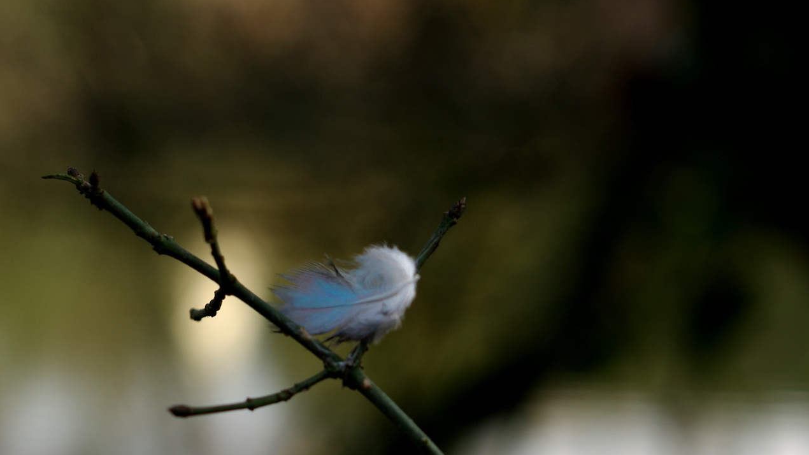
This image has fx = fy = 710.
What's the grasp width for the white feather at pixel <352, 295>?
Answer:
Roughly 1.8 cm
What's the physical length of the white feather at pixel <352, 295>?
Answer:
Roughly 3.6 cm
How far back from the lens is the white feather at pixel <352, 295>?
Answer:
Roughly 18.3 cm
